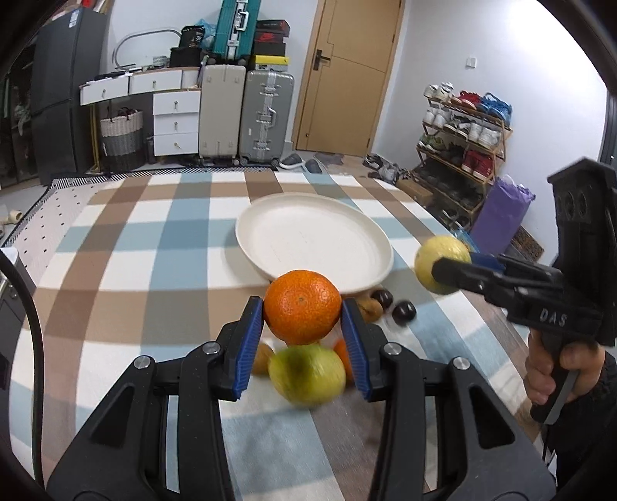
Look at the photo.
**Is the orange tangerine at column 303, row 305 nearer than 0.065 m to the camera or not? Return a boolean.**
false

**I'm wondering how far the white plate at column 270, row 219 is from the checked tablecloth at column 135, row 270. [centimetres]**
about 21.3 cm

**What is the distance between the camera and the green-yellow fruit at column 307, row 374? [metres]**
about 0.143 m

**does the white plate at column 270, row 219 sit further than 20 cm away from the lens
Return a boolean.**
true

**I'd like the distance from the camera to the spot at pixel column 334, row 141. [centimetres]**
about 257.1 cm

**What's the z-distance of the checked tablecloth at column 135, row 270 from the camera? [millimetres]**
about 242 mm

